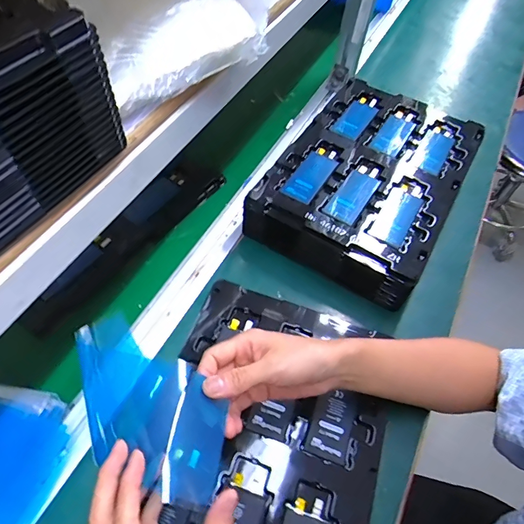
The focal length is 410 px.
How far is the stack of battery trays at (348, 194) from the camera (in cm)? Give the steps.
Edge pixels: (406, 96), (319, 272)
True size: about 28.7 cm
Apparent size = sqrt((406 - 319)^2 + (272 - 96)^2) = 196 px
Depth = focal length * true size / apparent size = 410 * 28.7 / 196 = 60.0 cm
